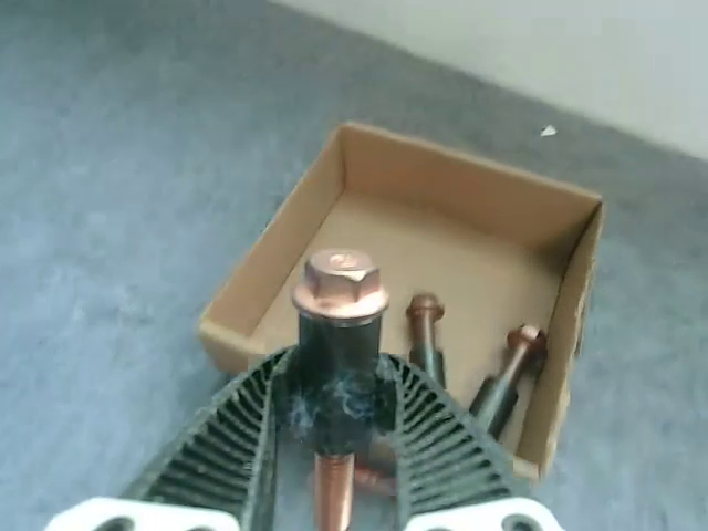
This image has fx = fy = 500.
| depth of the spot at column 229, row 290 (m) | 0.23 |
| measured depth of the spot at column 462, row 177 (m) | 0.28 |
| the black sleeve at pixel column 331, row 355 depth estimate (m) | 0.11 |
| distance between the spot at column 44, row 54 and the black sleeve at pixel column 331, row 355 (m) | 0.48 |
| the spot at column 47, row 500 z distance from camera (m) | 0.23 |
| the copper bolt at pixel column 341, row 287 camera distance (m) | 0.11 |
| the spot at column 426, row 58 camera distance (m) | 0.42 |
